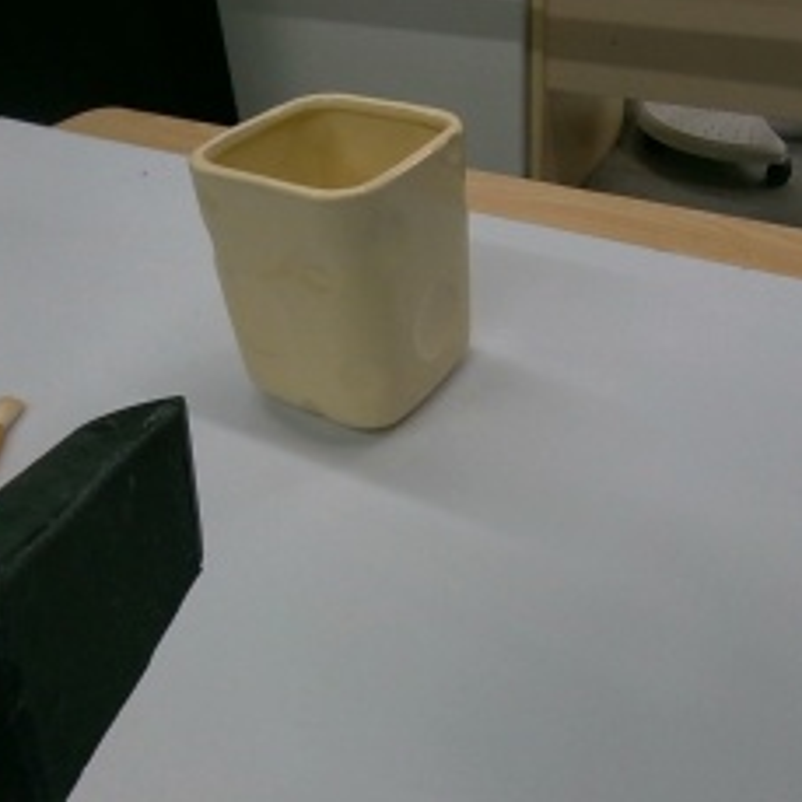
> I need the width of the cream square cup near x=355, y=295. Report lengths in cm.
Around 9.5 centimetres
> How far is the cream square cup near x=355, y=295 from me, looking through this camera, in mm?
Around 259 millimetres
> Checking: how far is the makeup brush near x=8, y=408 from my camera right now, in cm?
Around 32.4 centimetres
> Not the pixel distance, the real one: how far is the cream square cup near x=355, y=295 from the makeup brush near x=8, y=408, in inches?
Around 6.9 inches
